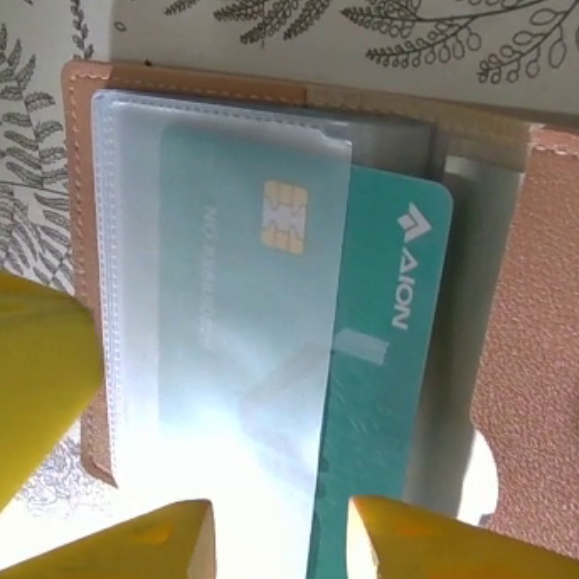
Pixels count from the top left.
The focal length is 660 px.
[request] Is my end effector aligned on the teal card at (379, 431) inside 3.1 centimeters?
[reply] Yes
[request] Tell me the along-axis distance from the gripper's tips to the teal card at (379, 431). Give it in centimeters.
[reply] 1.5 centimeters
